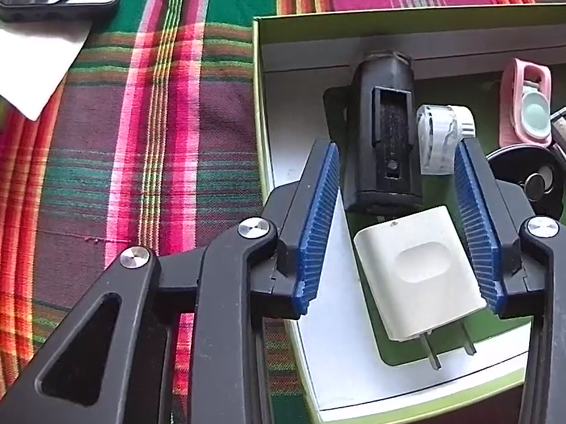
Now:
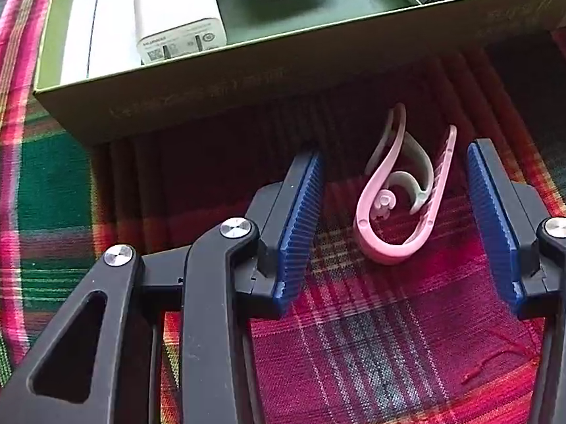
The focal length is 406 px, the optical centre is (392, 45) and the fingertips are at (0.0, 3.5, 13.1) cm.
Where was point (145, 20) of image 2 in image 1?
[401, 312]
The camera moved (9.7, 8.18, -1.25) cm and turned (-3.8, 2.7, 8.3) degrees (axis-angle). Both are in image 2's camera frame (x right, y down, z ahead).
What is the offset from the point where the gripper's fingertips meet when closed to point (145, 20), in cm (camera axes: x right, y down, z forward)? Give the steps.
Match in image 1: (401, 312)
Lens distortion: too large to triangulate
Depth by eye: about 12.4 cm
Right of the camera: about -8.7 cm
Down from the camera: about -0.9 cm
From the fingertips = (right, down, depth) - fingertips = (-8.7, -0.9, 12.4) - (0.0, 3.5, 13.1) = (-8.7, -4.4, -0.7) cm
Between the fingers? no
